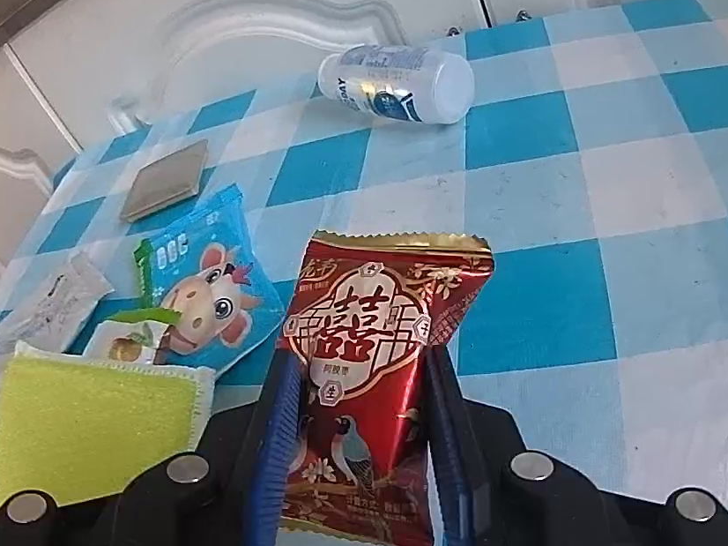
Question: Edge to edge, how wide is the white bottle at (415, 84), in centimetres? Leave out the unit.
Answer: 3.9

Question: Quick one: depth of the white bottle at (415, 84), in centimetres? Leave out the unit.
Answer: 27.2

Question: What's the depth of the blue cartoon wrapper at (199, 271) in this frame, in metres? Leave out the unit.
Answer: 0.256

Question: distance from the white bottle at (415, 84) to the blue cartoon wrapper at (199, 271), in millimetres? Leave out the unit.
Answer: 144

